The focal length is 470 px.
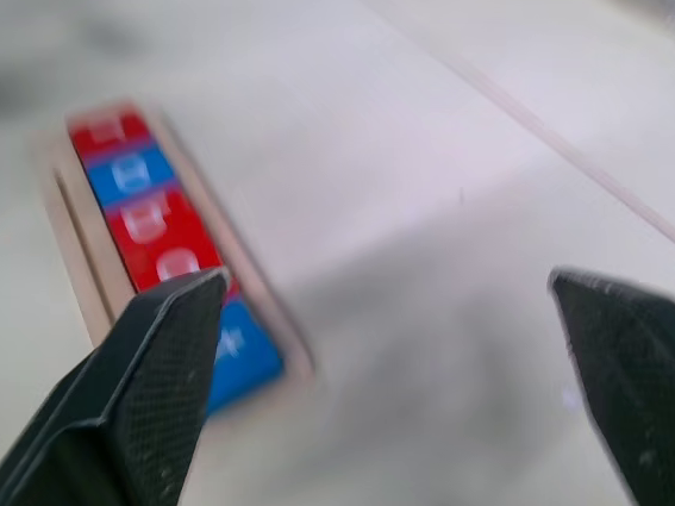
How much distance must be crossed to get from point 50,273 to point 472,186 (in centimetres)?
18.9

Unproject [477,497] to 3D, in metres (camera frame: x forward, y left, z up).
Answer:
(0.129, -0.039, -0.069)

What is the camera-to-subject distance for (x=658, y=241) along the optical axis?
7.85 inches

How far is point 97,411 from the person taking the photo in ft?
0.186

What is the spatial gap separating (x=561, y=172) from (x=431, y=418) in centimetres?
14.5

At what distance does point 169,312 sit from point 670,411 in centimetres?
7.4

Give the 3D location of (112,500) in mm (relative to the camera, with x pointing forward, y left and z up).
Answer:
(61, 29, -32)

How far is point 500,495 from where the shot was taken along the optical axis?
126 mm

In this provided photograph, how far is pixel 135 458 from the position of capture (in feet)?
0.200

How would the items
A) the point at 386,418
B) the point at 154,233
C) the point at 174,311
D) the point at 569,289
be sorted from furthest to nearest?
the point at 154,233, the point at 386,418, the point at 569,289, the point at 174,311

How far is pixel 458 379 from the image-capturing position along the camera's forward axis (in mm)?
160

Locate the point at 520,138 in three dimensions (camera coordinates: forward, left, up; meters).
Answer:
(0.243, -0.096, 0.060)

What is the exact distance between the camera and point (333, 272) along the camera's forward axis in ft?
0.636

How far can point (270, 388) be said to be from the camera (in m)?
0.161

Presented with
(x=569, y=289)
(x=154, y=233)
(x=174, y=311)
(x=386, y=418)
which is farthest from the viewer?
(x=154, y=233)

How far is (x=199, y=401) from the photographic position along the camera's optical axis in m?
0.085

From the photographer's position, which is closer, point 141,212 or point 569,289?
point 569,289

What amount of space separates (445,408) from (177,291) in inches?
4.28

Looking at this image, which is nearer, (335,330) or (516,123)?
(335,330)

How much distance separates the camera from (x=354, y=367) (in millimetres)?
168

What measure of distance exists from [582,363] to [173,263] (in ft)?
0.497

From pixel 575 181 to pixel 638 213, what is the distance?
3.2cm

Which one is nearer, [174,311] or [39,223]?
[174,311]
